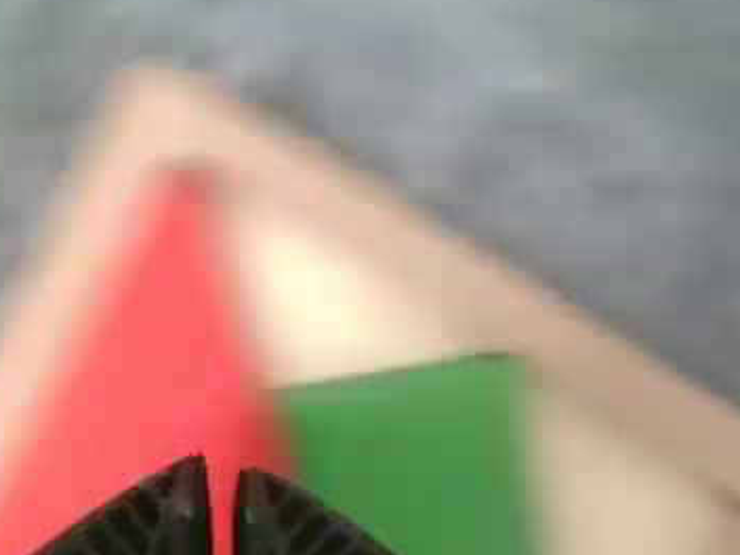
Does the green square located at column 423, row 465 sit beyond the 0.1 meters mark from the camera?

yes

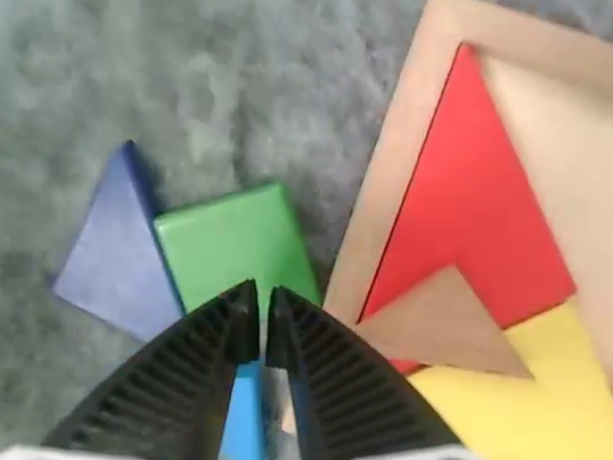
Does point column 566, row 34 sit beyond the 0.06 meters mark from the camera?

yes

